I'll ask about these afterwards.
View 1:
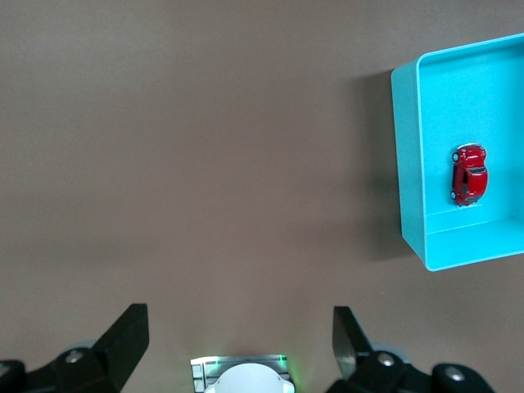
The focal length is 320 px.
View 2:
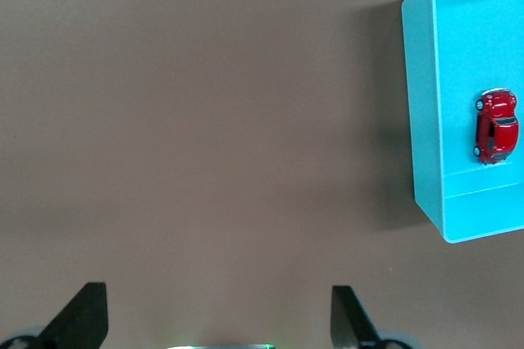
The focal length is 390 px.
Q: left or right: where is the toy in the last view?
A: right
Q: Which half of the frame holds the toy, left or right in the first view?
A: right
